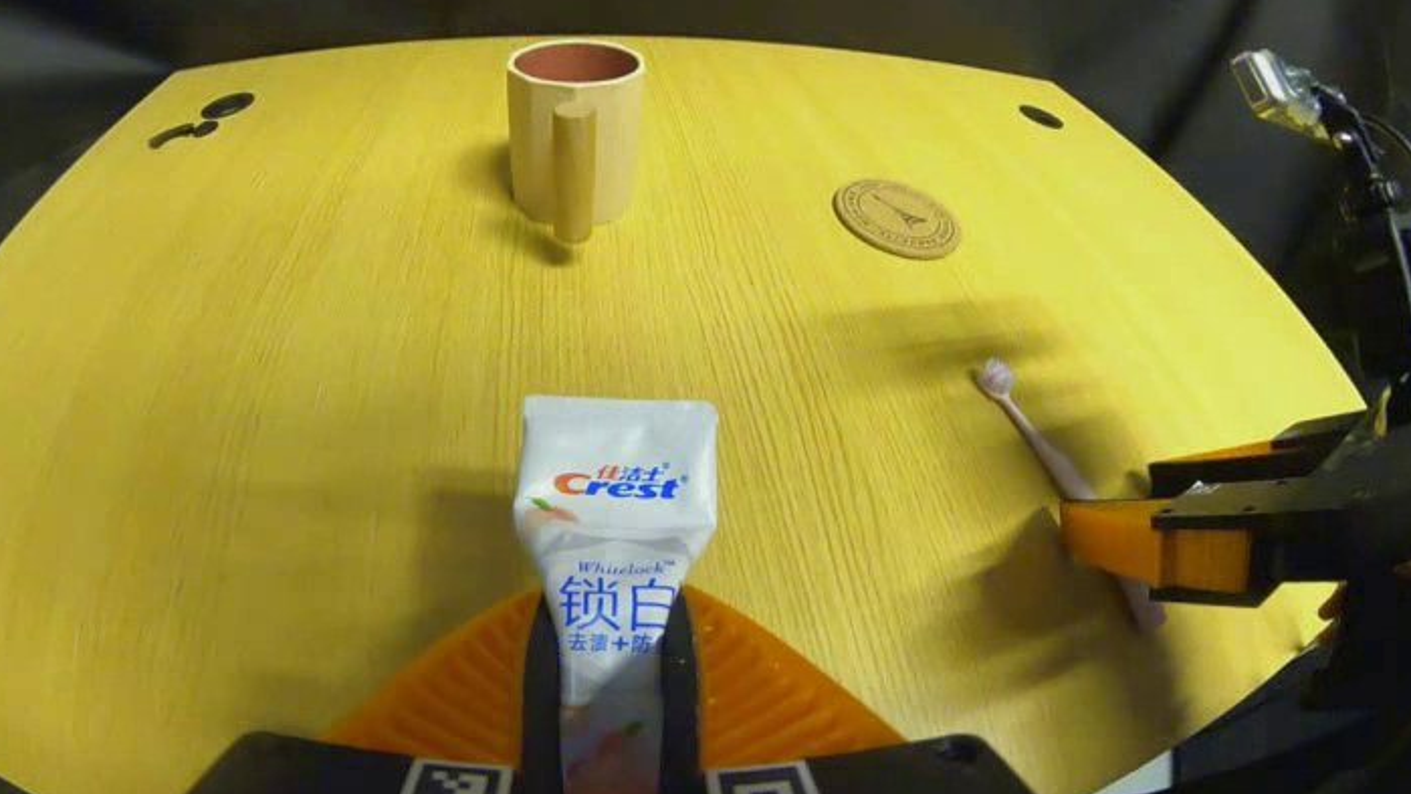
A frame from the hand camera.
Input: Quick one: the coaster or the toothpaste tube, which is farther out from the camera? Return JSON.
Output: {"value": "coaster"}
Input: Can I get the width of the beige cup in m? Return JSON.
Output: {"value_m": 0.071}
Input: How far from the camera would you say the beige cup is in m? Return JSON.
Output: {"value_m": 0.359}
